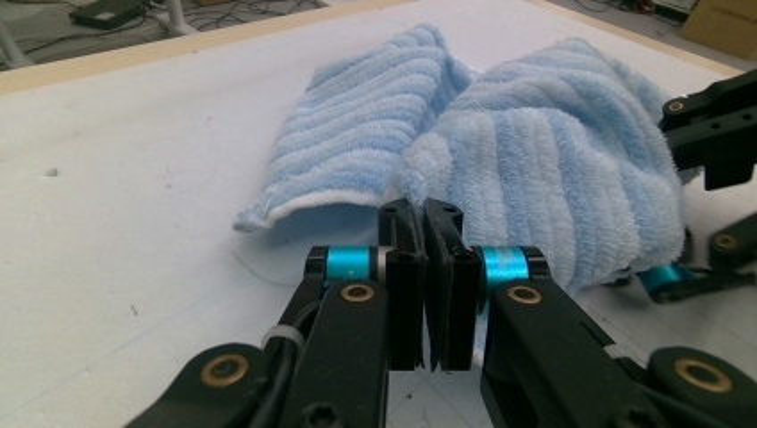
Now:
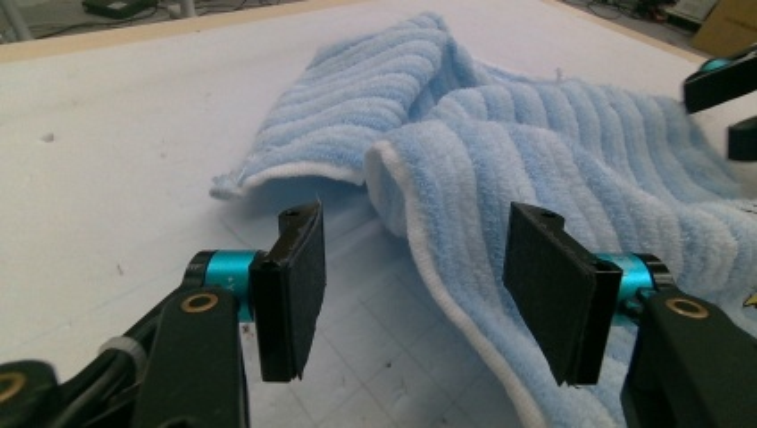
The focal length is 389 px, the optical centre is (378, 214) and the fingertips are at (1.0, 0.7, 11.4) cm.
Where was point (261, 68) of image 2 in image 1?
[260, 89]
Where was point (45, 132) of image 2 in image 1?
[48, 167]
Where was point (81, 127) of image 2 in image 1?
[84, 160]
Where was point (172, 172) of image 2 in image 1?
[179, 203]
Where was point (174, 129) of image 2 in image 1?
[177, 157]
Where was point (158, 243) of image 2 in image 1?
[170, 279]
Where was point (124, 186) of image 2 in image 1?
[132, 220]
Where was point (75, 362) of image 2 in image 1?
[95, 412]
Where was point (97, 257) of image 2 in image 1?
[110, 298]
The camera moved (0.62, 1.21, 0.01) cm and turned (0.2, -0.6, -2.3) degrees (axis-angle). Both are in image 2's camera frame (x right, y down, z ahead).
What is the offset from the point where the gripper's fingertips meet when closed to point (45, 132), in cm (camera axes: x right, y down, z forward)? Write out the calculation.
Same point in image 1: (48, 167)
Lens distortion: small
Corrected for the turn = (48, 167) rotated by (-0.2, 0.6, 2.3) degrees = (57, 156)
Disparity in y = 156 - 132 = 24 px
Pixels from centre = 156 - 214 = -58 px
Depth = (focal length * move down - pixels from centre * move ahead) / disparity = (389 * 1.21 - (-58) * 0.01) / 24 = (470.69 - (-0.58)) / 24 = 471.27 / 24 = 19.6 cm
Right of the camera ~ -17.0 cm
Down from the camera ~ -4.2 cm
Offset = (right, down, depth) - fingertips = (-17.0, -4.2, 19.6) - (1.0, 0.7, 11.4) = (-18.0, -4.9, 8.2) cm
Between the fingers? no
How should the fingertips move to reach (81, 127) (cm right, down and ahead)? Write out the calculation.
Same point in image 1: (84, 160)
Lens distortion: small
Corrected for the turn = (84, 160) rotated by (-0.2, 0.6, 2.3) degrees = (93, 150)
Disparity in y = 150 - 127 = 23 px
Pixels from centre = 150 - 214 = -64 px
Depth = (focal length * move down - pixels from centre * move ahead) / disparity = (389 * 1.21 - (-64) * 0.01) / 23 = (470.69 - (-0.64)) / 23 = 471.33 / 23 = 20.5 cm
Right of the camera ~ -15.9 cm
Down from the camera ~ -4.6 cm
Offset = (right, down, depth) - fingertips = (-15.9, -4.6, 20.5) - (1.0, 0.7, 11.4) = (-16.9, -5.3, 9.1) cm
Between the fingers? no
